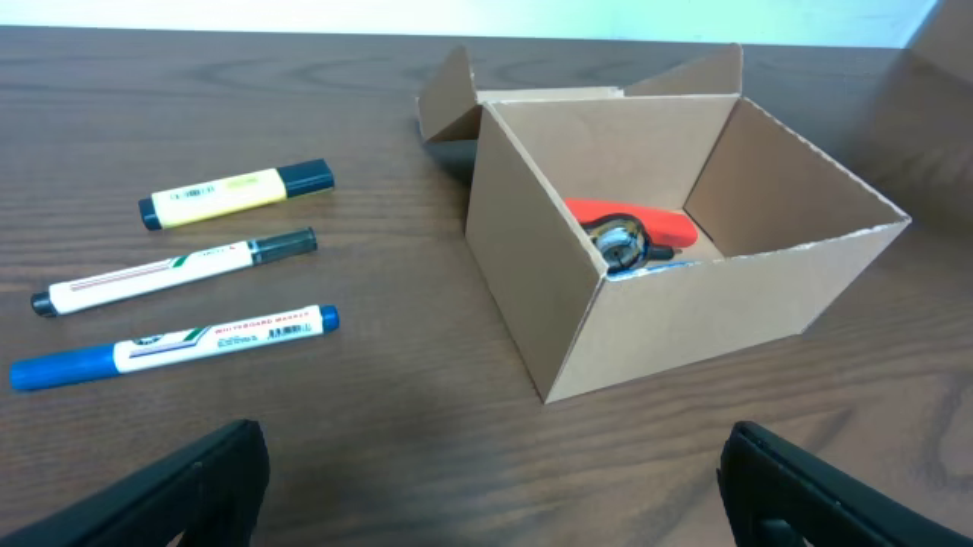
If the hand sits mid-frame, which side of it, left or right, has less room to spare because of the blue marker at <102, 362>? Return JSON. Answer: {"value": "left"}
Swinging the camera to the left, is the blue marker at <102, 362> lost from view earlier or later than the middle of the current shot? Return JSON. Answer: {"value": "later"}
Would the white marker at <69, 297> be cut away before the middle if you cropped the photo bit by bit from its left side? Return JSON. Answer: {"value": "yes"}
